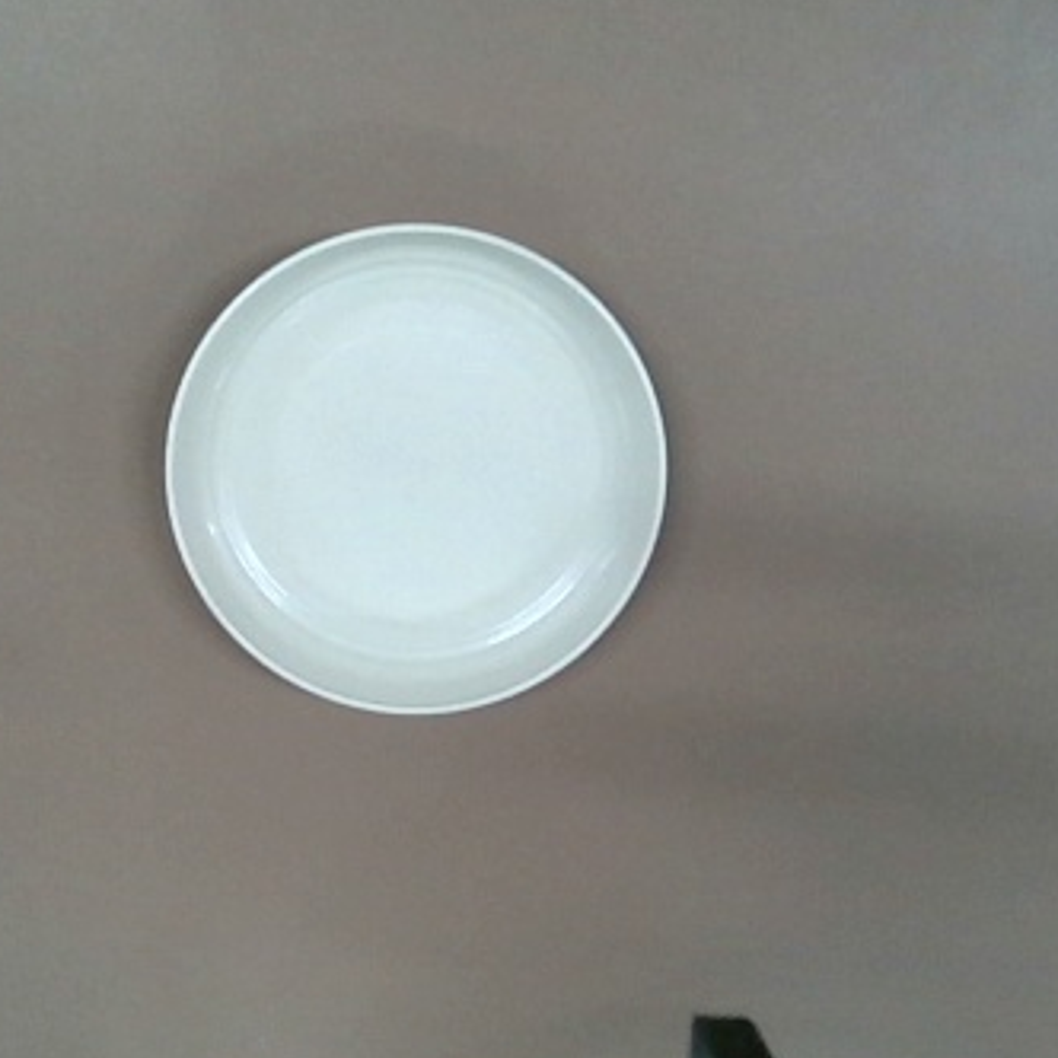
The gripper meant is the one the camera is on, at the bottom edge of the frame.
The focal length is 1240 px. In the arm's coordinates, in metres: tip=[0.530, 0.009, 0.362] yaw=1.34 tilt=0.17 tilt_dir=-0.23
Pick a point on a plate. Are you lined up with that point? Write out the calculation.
Plate: pixel (415, 463)
Where the gripper would land: (383, 490)
Gap right in the picture ≈ 0.013 m
Gap up in the picture ≈ 0.011 m
Picture right, in the arm's axes = (cos(yaw), sin(yaw)) = (cos(1.34), sin(1.34)) = (0.229, 0.973)
Picture up, in the arm's axes = (-sin(yaw), cos(yaw)) = (-0.973, 0.229)
Move = gap right × picture right + gap up × picture up = 0.013 × (0.229, 0.973) + 0.011 × (-0.973, 0.229) = (-0.008, 0.015) m
Target = tip + move = (0.530, 0.009) + (-0.008, 0.015) = (0.522, 0.024) m
Length of the move = √((-0.008)² + 0.015²) = 0.017 m
Lined up (within 0.02 m)? 0.017 < 0.02, so yes
